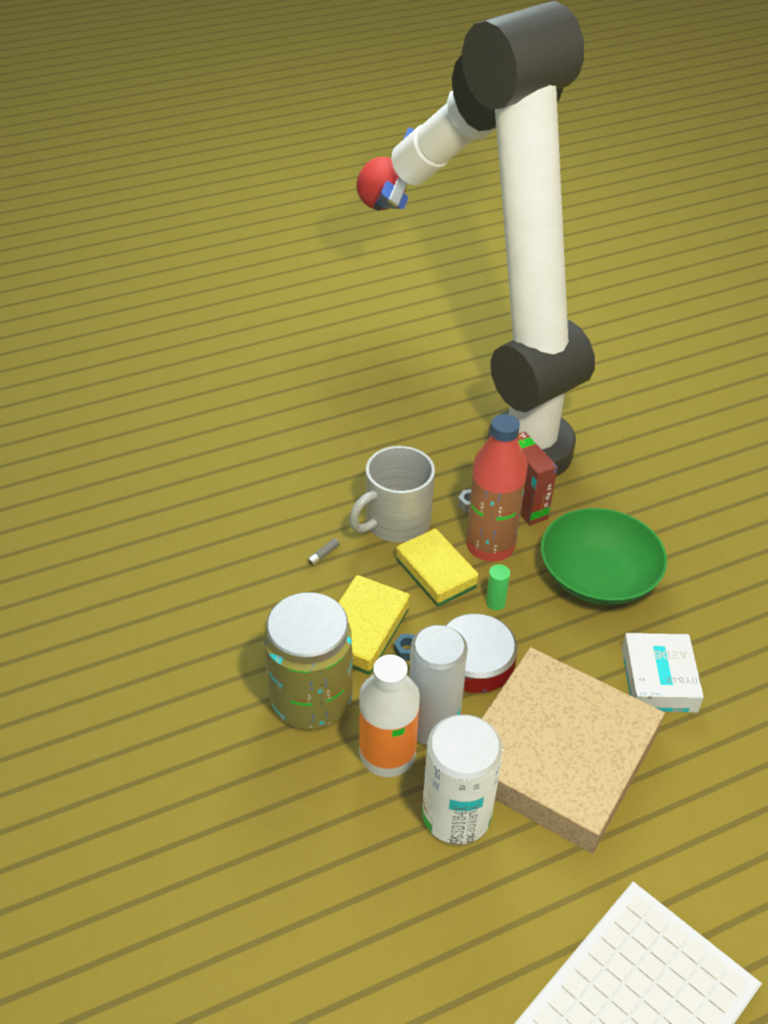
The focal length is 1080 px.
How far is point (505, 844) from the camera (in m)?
1.01
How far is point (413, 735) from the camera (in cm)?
102.9
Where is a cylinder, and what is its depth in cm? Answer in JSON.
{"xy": [497, 587], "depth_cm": 118.1}
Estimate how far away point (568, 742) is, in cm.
104.6
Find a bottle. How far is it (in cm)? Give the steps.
Location: (497, 492)
Edge pixels: (472, 485), (523, 490)
Span in pixels = √((523 - 472)² + (490 - 485)²) = 51 px
Actual span ≈ 5.6 cm
Distance = focal length · actual span / span in pixels = 1080 · 5.6 / 51 = 118.6 cm
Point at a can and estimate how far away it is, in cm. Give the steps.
Location: (438, 675)
Edge pixels: (415, 683), (463, 687)
Span in pixels = √((463 - 415)² + (687 - 683)²) = 48 px
Actual span ≈ 4.6 cm
Distance = focal length · actual span / span in pixels = 1080 · 4.6 / 48 = 103.5 cm
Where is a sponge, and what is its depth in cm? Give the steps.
Location: (437, 567)
Edge pixels: (412, 539), (461, 594)
Span in pixels = √((461 - 412)² + (594 - 539)²) = 74 px
Actual span ≈ 8.8 cm
Distance = focal length · actual span / span in pixels = 1080 · 8.8 / 74 = 128.4 cm
